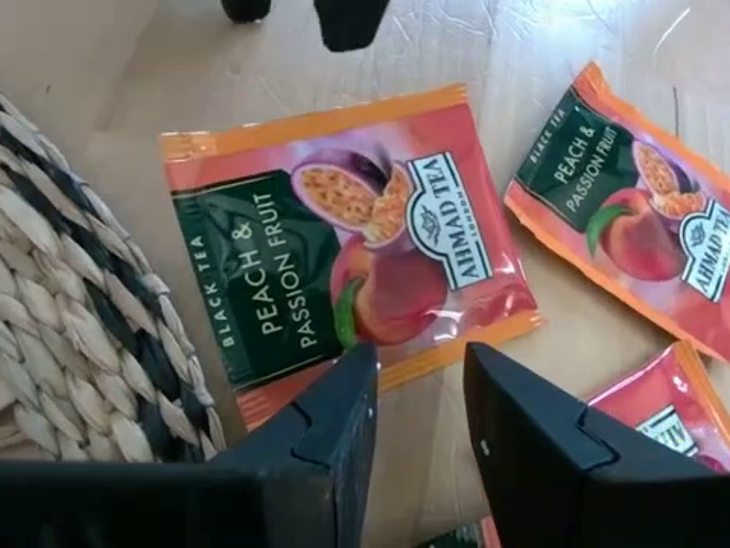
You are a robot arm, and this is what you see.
Question: Q: distance between the spot at pixel (53, 34) and the woven mat @ (5, 259)? Give it in cm. Reply in plain English.
Answer: That's roughly 6.0cm.

Question: Distance of the spot at pixel (104, 382) relative to the spot at pixel (352, 197)? Give it in cm. Reply in plain English.
Answer: 6.2cm or so.

Question: What is the distance between the camera and the woven mat @ (5, 259)? Give it in cm. Reply in plain English.
Answer: Roughly 9.3cm from the viewpoint.

Question: Find the distance between the spot at pixel (104, 382) and the camera. Give it in cm. Reply in plain English.
Answer: The depth is 8.8cm.

